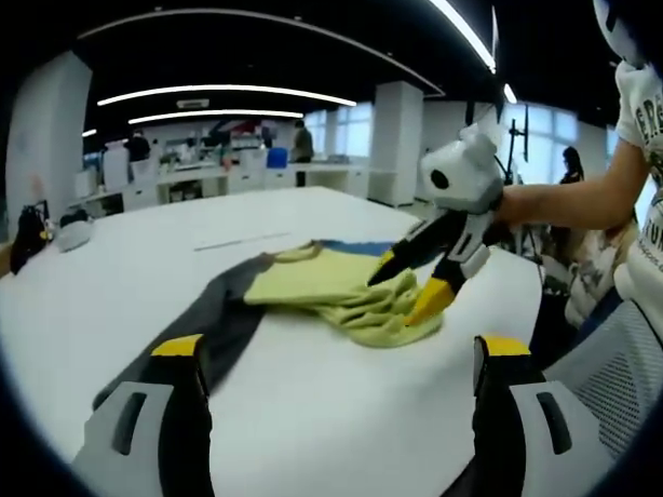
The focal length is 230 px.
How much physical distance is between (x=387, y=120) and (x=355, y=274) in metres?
4.47

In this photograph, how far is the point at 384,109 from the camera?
3.90m

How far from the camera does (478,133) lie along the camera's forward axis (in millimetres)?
162

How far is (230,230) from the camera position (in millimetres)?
588

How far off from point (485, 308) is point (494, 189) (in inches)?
9.25

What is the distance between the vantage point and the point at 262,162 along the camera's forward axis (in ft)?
8.86

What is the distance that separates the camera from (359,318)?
0.897ft

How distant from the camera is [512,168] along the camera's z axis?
4.279ft

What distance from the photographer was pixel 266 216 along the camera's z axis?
0.72m

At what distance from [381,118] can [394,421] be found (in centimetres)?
486.0

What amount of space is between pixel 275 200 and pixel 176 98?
5475 millimetres

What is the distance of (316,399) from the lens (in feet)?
0.61

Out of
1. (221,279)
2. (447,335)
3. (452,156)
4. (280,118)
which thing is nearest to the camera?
(452,156)

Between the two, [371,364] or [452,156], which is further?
[371,364]

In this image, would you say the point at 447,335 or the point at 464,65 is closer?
the point at 447,335

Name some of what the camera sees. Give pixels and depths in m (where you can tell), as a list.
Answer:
- white table (147, 280): 0.327 m
- white printed shirt (660, 204)
- dark bag (28, 231)
- mesh chair (606, 366)

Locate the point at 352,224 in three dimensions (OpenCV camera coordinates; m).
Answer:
(0.064, -0.074, 0.693)

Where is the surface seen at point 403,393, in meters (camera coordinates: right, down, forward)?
(0.071, 0.147, 0.189)
